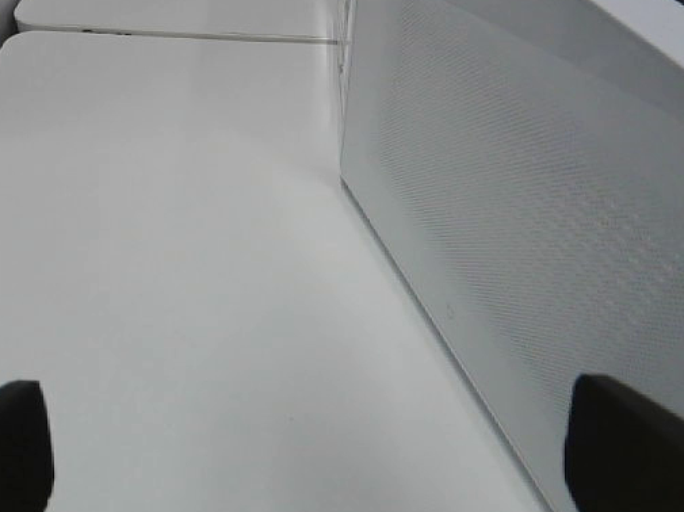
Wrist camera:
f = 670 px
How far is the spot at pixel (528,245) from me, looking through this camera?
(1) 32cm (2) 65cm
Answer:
1
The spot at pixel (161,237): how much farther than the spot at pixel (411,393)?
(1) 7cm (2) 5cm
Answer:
1
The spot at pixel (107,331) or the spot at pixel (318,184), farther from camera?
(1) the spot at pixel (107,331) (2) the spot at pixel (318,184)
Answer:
2
